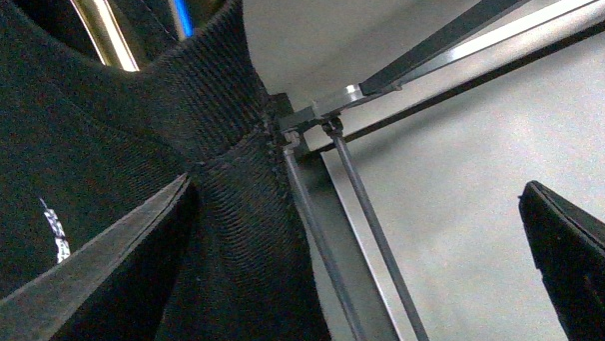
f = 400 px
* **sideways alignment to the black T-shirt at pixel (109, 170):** Left: 7.4 cm
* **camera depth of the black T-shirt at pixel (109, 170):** 12.1 cm
